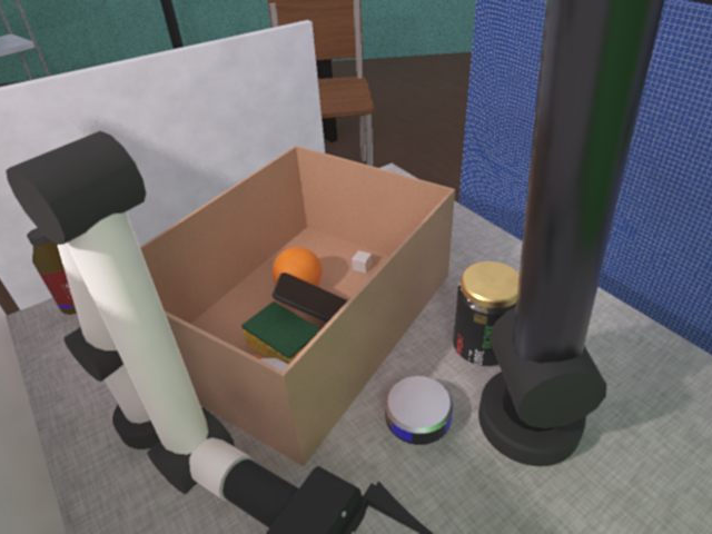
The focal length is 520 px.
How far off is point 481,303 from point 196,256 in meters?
0.419

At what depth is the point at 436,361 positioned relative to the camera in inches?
28.90

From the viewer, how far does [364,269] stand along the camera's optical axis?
2.895ft

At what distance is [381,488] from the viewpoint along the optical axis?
483 mm

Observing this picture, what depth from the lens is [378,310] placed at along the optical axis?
66.6 centimetres

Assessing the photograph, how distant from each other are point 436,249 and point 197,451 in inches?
16.94

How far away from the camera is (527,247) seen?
46.1 centimetres

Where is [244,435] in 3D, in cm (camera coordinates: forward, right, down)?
(66.0, -14.0, 21.2)

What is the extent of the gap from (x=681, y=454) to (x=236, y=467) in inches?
20.17

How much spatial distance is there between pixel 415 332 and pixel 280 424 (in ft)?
0.888

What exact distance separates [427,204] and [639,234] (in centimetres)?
49.0

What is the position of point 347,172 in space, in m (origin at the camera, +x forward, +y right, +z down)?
(0.862, -0.013, -0.156)

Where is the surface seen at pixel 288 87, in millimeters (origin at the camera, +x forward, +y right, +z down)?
(1298, -166, -446)

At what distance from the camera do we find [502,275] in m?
0.676

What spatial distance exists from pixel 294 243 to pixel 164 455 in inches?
19.63

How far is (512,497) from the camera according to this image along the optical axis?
577 mm

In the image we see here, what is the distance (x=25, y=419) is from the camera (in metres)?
0.650

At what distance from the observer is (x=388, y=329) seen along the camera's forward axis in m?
0.717
